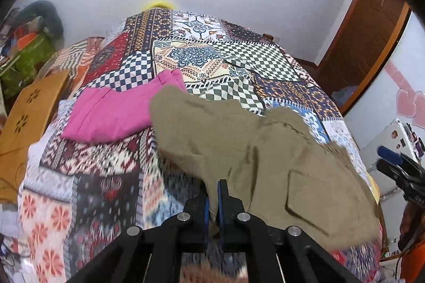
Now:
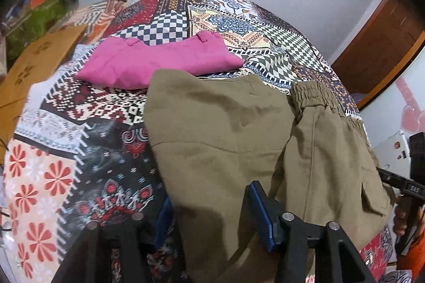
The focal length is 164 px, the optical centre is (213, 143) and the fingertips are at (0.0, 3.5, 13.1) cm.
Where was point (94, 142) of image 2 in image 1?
[82, 191]
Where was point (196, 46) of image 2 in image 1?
[156, 91]
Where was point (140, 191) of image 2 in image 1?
[114, 226]
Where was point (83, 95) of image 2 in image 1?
[70, 151]
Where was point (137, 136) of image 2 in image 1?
[110, 186]
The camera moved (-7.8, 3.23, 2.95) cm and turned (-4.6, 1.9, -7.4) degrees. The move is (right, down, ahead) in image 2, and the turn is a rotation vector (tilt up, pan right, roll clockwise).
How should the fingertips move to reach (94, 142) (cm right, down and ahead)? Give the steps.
In image 1: (82, 191)
Lens distortion: too large to triangulate
Depth ≈ 14.6 cm
Right of the camera ≈ -13.1 cm
Down from the camera ≈ -0.2 cm
Offset = (right, down, depth) − fingertips = (-13.1, -0.2, 14.6) − (0.0, 3.5, 13.1) = (-13.1, -3.7, 1.5) cm
Is that point where the fingertips would close? no
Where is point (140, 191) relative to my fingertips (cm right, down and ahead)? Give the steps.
In image 1: (114, 226)
Lens distortion: too large to triangulate
Depth ≈ 13.7 cm
Right of the camera ≈ -6.9 cm
Down from the camera ≈ 4.5 cm
Offset = (right, down, depth) − fingertips = (-6.9, 4.5, 13.7) − (0.0, 3.5, 13.1) = (-6.9, 1.0, 0.6) cm
Is that point where the fingertips would close? no
